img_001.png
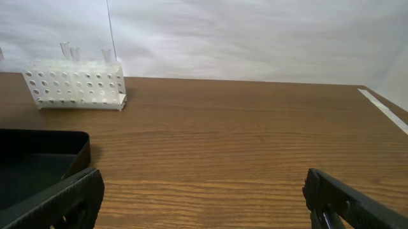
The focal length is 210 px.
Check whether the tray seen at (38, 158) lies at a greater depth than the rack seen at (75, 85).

No

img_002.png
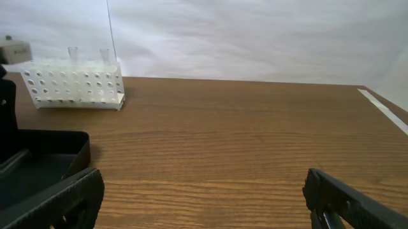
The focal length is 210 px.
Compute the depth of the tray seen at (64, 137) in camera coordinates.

I'd estimate 12.6in.

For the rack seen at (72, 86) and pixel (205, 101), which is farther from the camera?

Farther: pixel (205, 101)

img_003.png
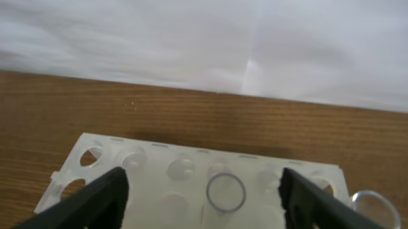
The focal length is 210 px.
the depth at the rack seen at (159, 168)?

About 5.3in.

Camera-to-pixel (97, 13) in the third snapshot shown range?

It's roughly 9.2in from the lens.

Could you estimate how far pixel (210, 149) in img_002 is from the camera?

Looks like 14.6in.

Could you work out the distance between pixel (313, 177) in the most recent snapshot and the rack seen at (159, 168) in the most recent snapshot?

3.8in or so.

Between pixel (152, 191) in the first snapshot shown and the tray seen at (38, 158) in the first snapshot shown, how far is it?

Roughly 7.7in in a straight line.

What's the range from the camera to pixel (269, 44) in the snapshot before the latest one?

Estimated at 23.2in.

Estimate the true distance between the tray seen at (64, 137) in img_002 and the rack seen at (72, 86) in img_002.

Close to 6.0in.

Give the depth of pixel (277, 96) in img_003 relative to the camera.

The depth is 11.4in.

